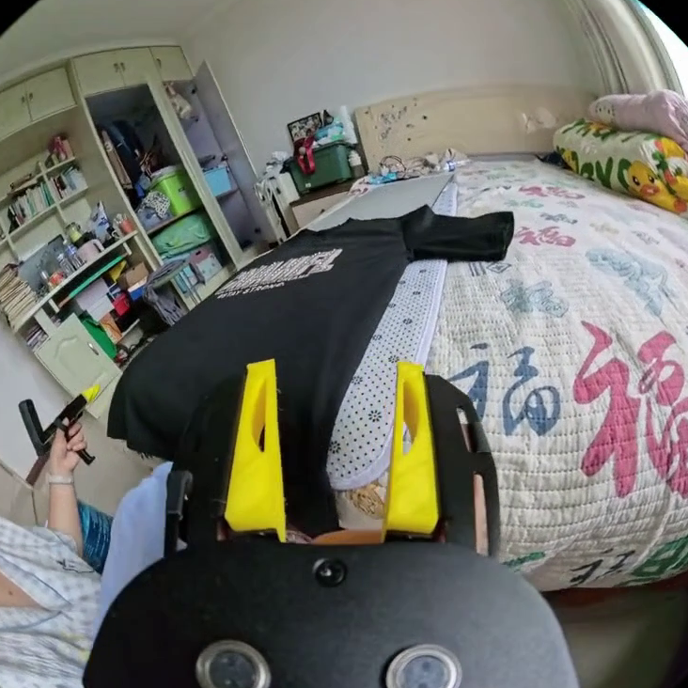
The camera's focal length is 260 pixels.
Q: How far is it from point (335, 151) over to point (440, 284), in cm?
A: 204.1 centimeters
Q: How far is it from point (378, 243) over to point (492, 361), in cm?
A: 36.3 centimeters
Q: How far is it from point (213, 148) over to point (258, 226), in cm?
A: 107.3 centimeters
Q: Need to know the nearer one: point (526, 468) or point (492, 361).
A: Point (526, 468)
